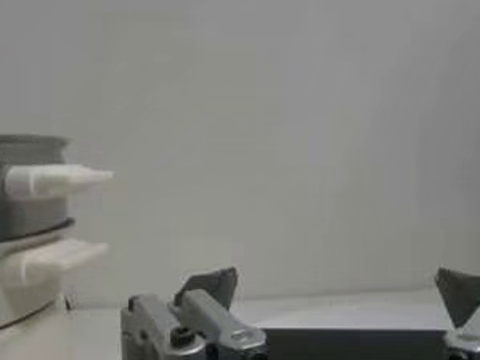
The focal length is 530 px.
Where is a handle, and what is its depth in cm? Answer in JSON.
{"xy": [39, 264], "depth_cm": 35.7}
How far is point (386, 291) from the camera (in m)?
0.731
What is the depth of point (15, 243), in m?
0.359
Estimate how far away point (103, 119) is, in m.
0.709
